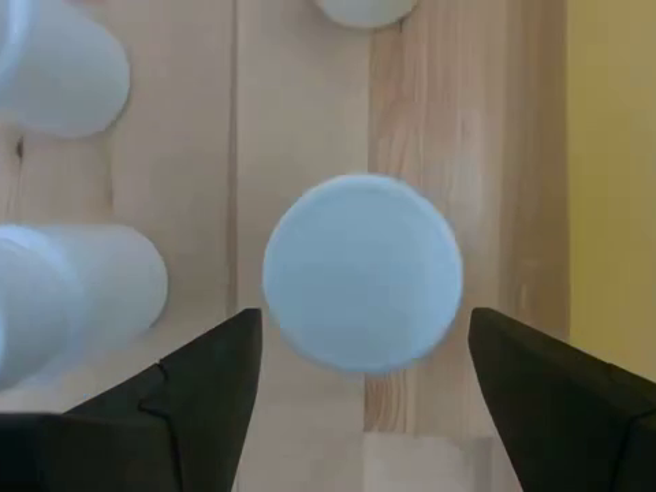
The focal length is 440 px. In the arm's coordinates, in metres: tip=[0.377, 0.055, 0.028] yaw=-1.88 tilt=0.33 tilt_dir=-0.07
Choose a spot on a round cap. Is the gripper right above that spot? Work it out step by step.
Round cap: at (361, 264)
Going straight down, the gripper lands at: (367, 323)
Gap right in the image ~ -0.002 m
Gap up in the image ~ 0.017 m
Image right, in the arm's axes = (cos(yaw), sin(yaw)) = (cos(-1.88), sin(-1.88)) = (-0.304, -0.953)
Image up, in the arm's axes = (-sin(yaw), cos(yaw)) = (0.953, -0.304)
Move = gap right * image right + gap up * image up = -0.002 * (-0.304, -0.953) + 0.017 * (0.953, -0.304) = (0.017, -0.003) m
Target = tip + move = (0.377, 0.055) + (0.017, -0.003) = (0.394, 0.052) m
Distance to move = sqrt(0.017**2 + (-0.003)**2) = 0.017 m
Lined up (within 0.02 m)? 0.017 < 0.02, so yes
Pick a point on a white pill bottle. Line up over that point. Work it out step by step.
White pill bottle: at (12, 56)
Going straight down, the gripper lands at: (367, 323)
Gap right in the image ~ -0.082 m
Gap up in the image ~ 0.062 m
Image right, in the arm's axes = (cos(yaw), sin(yaw)) = (cos(-1.88), sin(-1.88)) = (-0.304, -0.953)
Image up, in the arm's axes = (-sin(yaw), cos(yaw)) = (0.953, -0.304)
Move = gap right * image right + gap up * image up = -0.082 * (-0.304, -0.953) + 0.062 * (0.953, -0.304) = (0.084, 0.059) m
Target = tip + move = (0.377, 0.055) + (0.084, 0.059) = (0.461, 0.114) m
Distance to move = sqrt(0.084**2 + 0.059**2) = 0.103 m
Already lined up (within 0.02 m)? 0.103 >= 0.02, so no
